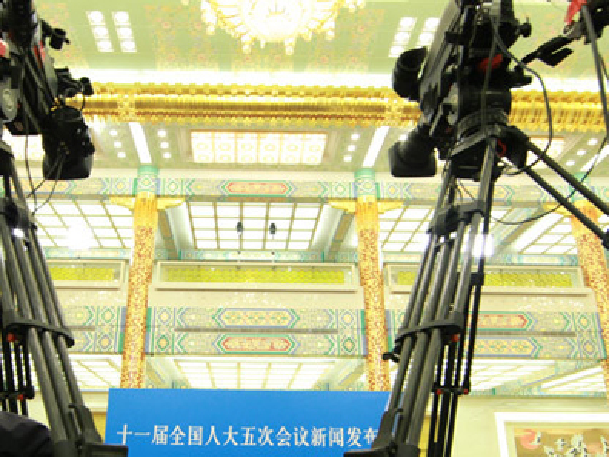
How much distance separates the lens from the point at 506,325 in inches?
409

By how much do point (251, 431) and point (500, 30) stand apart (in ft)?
29.0

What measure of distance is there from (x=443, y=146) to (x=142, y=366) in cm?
866

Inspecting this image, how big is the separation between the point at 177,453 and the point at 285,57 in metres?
6.35

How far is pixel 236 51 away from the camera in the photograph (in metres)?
8.75

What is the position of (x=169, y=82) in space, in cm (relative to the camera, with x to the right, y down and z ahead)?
(-211, -219, 899)

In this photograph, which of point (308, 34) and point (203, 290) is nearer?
point (308, 34)

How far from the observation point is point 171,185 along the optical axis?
1062cm

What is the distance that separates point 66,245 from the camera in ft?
43.5

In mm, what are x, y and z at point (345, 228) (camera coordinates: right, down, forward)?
(841, 73, 13221)

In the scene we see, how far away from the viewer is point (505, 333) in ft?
34.0

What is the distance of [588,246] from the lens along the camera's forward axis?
34.7 feet

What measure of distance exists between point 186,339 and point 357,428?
3.23 meters

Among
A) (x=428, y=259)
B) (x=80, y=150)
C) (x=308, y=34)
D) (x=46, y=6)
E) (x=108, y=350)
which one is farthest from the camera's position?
(x=108, y=350)

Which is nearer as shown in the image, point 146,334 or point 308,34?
point 308,34

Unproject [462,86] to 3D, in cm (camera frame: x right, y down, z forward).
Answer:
(34, -30, 136)

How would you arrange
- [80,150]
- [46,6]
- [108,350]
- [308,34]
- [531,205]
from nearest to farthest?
[80,150]
[308,34]
[46,6]
[108,350]
[531,205]

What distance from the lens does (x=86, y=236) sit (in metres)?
12.9

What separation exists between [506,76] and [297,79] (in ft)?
26.4

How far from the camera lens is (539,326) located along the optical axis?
1041 cm

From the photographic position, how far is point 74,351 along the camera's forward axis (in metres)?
9.17

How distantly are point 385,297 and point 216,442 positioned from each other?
410 cm

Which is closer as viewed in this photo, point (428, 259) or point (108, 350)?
point (428, 259)
